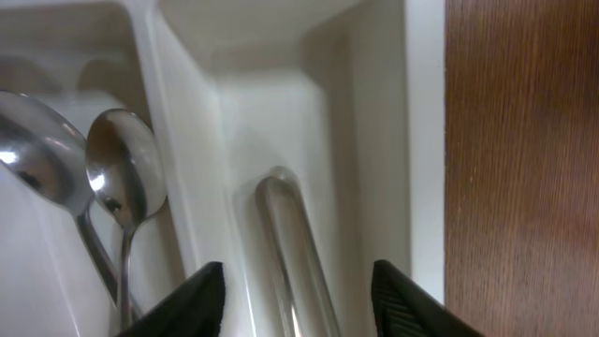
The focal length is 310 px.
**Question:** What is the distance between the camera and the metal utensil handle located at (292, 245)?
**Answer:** 180 mm.

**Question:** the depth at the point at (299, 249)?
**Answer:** 180 mm.

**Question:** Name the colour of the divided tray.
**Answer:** White

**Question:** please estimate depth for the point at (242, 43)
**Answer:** 145 mm.

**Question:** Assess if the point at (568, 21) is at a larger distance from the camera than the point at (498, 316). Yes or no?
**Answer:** No.

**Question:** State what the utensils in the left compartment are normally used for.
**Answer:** They are normally used for eating, stirring or serving food.

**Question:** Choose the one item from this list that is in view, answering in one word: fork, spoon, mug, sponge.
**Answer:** Spoon

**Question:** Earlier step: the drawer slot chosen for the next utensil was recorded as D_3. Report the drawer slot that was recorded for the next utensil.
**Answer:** D_3

